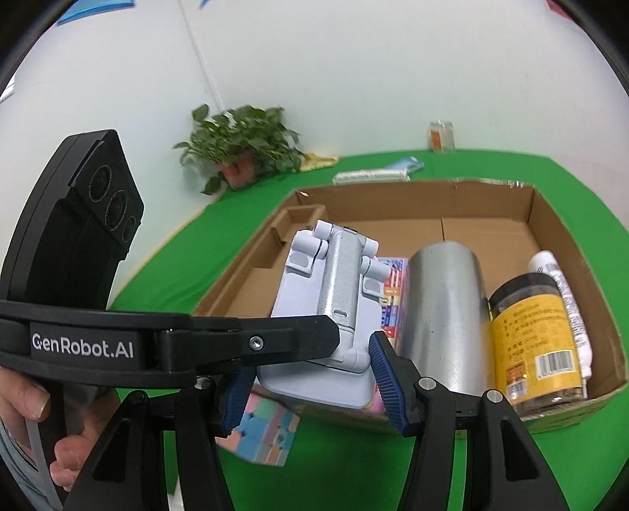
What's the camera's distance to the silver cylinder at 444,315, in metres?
0.174 m
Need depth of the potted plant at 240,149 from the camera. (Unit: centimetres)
81.2 cm
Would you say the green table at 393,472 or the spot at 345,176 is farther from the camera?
the spot at 345,176
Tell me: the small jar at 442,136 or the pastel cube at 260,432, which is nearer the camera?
the pastel cube
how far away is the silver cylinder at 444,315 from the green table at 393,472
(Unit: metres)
0.151 m
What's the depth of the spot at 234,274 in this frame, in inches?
11.8 in
